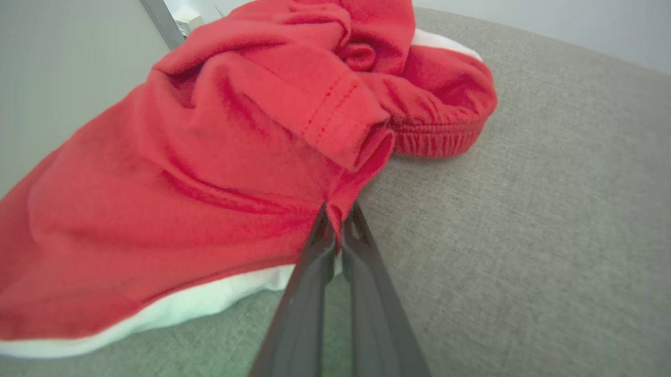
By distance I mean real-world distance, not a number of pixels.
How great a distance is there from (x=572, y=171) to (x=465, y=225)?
0.05 m

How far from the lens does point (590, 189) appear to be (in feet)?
0.31

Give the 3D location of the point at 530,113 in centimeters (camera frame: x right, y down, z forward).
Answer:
(9.2, -4.1, 11.7)

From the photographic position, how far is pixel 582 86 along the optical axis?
127 mm

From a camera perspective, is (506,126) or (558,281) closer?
(558,281)

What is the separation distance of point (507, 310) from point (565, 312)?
18 millimetres

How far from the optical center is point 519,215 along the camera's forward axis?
0.09 meters

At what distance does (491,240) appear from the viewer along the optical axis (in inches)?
3.42

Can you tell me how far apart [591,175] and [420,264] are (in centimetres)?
8.2

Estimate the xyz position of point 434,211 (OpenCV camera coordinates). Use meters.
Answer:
(0.037, 0.005, 0.094)

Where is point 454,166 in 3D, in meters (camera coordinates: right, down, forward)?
(0.049, -0.013, 0.103)

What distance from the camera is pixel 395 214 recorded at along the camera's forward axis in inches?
3.70

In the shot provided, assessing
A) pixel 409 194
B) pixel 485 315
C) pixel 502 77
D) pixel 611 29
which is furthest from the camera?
pixel 611 29

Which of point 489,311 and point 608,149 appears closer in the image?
point 489,311

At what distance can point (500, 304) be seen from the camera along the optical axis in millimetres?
77

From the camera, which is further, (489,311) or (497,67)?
(497,67)

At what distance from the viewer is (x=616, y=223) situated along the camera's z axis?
0.09 m

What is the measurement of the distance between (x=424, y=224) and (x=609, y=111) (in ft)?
0.38

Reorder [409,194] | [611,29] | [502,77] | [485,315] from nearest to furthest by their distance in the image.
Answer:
[485,315] → [409,194] → [502,77] → [611,29]

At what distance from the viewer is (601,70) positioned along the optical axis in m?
0.14

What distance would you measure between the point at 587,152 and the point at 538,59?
7.3 centimetres

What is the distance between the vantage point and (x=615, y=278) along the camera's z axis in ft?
0.25
